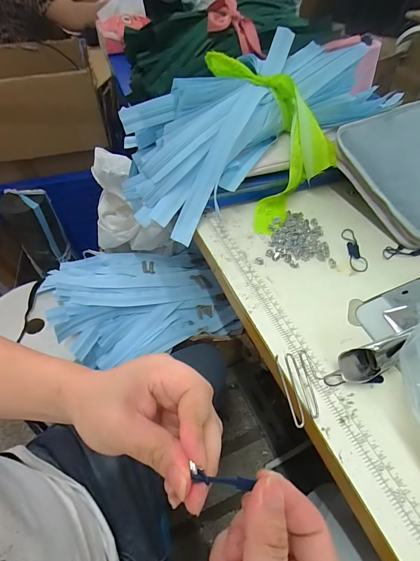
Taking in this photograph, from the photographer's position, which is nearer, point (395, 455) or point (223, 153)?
point (395, 455)

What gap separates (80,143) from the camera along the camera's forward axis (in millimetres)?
920

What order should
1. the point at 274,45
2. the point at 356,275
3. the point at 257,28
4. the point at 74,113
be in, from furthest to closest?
the point at 74,113 → the point at 257,28 → the point at 274,45 → the point at 356,275

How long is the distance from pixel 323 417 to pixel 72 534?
0.279m

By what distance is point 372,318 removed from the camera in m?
0.394

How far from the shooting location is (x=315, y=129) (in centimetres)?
50.8

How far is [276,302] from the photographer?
0.412m

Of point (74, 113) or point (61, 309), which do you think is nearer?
point (61, 309)

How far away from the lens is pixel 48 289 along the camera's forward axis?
0.647 m

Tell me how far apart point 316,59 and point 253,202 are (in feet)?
0.956

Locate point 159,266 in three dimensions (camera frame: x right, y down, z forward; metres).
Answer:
(-0.116, -0.033, 0.707)

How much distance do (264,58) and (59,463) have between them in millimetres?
728

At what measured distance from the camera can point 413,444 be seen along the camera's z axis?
0.310 metres

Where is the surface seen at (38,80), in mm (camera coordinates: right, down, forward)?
(-453, -527, 804)

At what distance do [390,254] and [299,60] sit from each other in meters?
0.385

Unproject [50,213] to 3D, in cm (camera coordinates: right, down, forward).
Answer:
(-49.0, -20.4, 92.9)

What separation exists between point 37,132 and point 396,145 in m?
0.901

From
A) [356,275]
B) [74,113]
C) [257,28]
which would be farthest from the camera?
[74,113]

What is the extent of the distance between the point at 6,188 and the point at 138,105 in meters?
0.681

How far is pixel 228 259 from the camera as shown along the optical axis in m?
0.459

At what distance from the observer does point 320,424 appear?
31.8cm

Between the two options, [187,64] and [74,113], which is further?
[74,113]

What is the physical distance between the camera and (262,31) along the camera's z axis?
0.625 m
